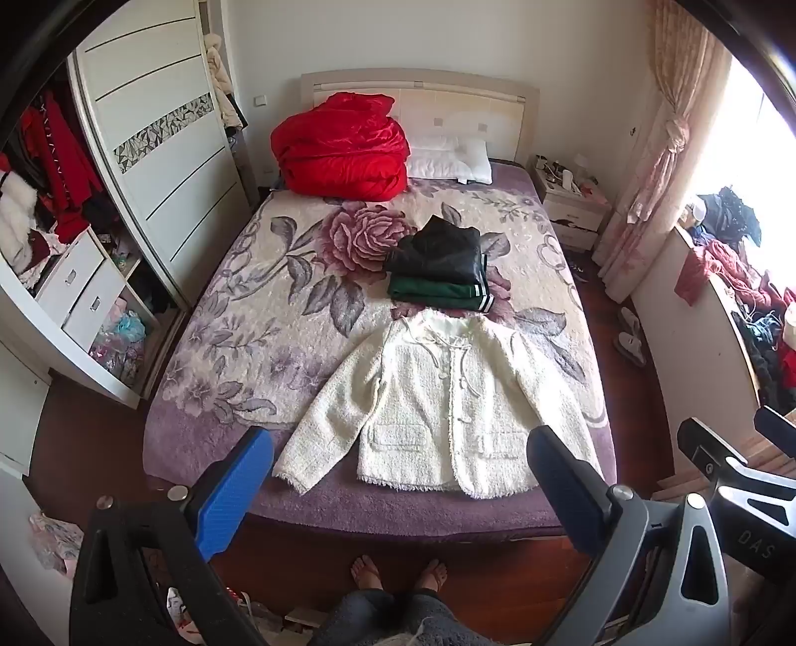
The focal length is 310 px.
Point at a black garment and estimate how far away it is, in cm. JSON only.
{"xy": [443, 252], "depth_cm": 88.1}
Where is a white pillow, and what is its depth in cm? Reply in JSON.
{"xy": [435, 155], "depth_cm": 140.3}
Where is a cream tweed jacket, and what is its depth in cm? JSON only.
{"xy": [441, 398], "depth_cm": 75.8}
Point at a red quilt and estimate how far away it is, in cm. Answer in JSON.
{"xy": [341, 149], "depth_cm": 110.5}
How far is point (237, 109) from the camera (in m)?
1.359
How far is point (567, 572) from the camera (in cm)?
80.3
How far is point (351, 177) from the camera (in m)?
1.148
